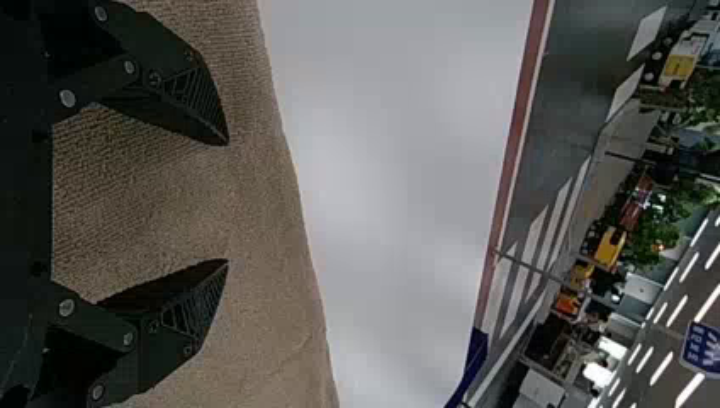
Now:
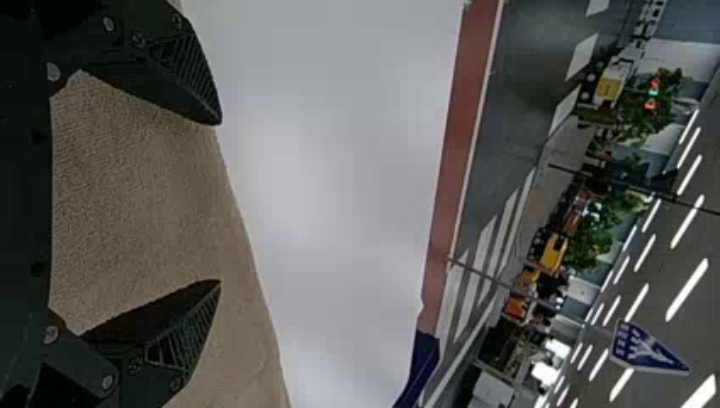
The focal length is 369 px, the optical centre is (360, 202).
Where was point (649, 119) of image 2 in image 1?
out of view
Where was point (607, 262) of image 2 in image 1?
[671, 258]
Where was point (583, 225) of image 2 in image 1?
[644, 217]
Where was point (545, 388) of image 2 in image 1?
[599, 390]
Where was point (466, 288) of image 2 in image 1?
[514, 281]
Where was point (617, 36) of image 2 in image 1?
[688, 9]
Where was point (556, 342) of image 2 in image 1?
[610, 342]
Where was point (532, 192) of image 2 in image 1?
[586, 183]
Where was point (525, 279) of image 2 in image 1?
[577, 274]
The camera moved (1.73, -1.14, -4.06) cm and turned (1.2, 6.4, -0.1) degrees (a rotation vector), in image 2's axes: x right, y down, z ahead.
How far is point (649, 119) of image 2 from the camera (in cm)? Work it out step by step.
In image 1: out of view, so can't triangulate
Depth by eye ≈ 730.6 cm
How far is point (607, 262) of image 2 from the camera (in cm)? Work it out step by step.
In image 1: (671, 258)
Lens distortion: small
Corrected for the turn = (671, 258) rotated by (-1.2, -6.4, 0.1) degrees = (607, 262)
Parallax in x = 607 - 607 = 0 px, too small to triangulate
Depth by eye ≈ 904.3 cm
